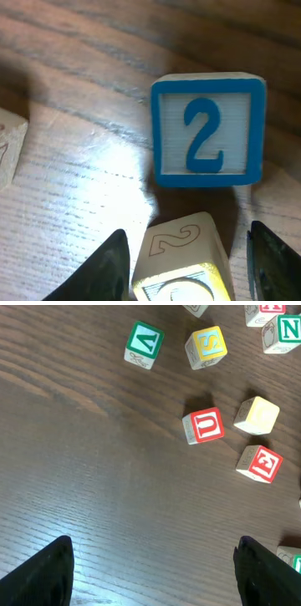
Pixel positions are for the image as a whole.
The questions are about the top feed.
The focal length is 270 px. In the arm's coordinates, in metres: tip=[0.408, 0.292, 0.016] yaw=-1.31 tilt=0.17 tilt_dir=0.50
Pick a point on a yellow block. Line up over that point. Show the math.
Yellow block: at (183, 256)
Going straight down, the gripper lands at: (180, 248)
Offset right in the picture ≈ 0.001 m
Offset up in the picture ≈ 0.003 m
Picture right, in the arm's axes = (cos(yaw), sin(yaw)) = (cos(-1.31), sin(-1.31)) = (0.258, -0.966)
Picture up, in the arm's axes = (-sin(yaw), cos(yaw)) = (0.966, 0.258)
Move = offset right × picture right + offset up × picture up = 0.001 × (0.258, -0.966) + 0.003 × (0.966, 0.258) = (0.003, 0.000) m
New position = tip + move = (0.408, 0.292) + (0.003, 0.000) = (0.411, 0.292) m
Distance to move = √(0.003² + 0.000²) = 0.003 m
Lined up to begin with (within 0.02 m)? 0.003 < 0.02, so yes
